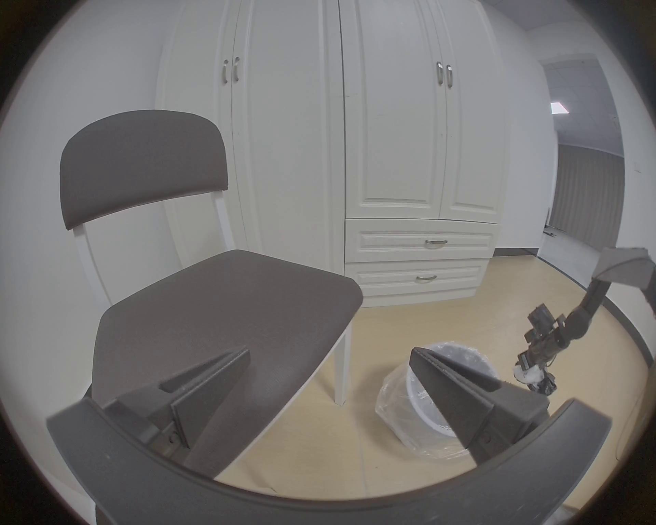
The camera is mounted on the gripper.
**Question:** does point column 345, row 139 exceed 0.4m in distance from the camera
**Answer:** Yes.

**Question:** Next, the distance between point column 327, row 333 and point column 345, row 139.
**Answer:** About 0.610m.

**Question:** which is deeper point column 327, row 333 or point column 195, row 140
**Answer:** Point column 195, row 140.

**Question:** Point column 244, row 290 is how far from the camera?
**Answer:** About 0.255m.

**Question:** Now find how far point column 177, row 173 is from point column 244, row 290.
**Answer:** About 0.301m.

